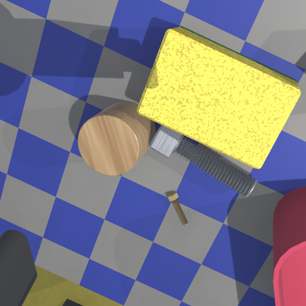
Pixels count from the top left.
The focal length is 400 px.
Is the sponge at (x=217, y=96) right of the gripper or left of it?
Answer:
Right, that's it.
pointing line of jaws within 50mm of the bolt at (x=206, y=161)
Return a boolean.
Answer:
False
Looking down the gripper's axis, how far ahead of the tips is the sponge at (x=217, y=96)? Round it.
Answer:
16cm more.
